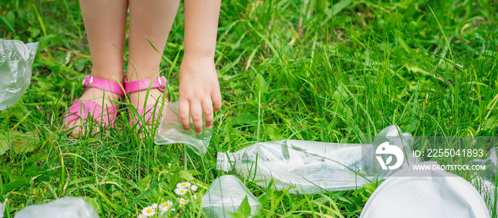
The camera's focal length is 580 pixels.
est. distance the sandal strap seen at column 103, row 85 to pixel column 118, row 47:
2 inches.
range to the sandal strap seen at column 103, row 85:
33 inches.
estimated depth of the pink sandal seen at column 94, row 106:
33 inches.
larger camera distance pixel column 371, row 12 or pixel column 195, row 66:
Pixel column 371, row 12.
depth reading for pixel column 114, row 162:
29 inches.
